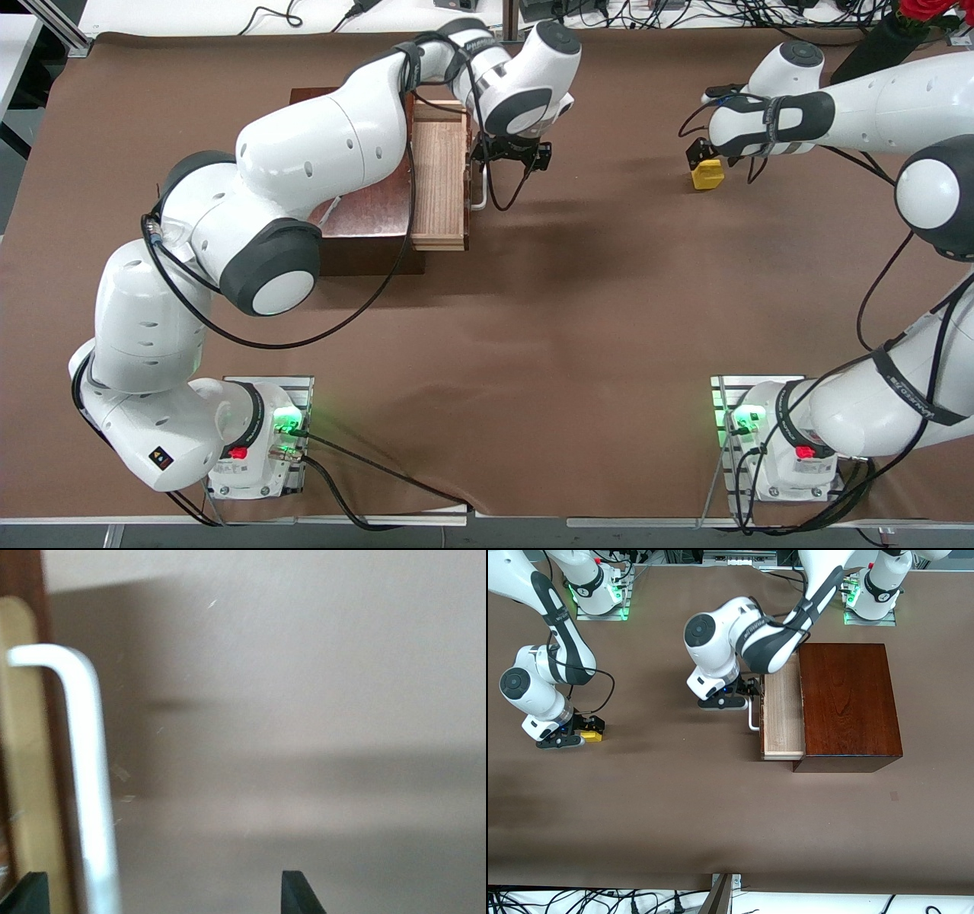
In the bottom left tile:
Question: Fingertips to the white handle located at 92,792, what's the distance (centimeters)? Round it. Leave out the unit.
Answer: 5

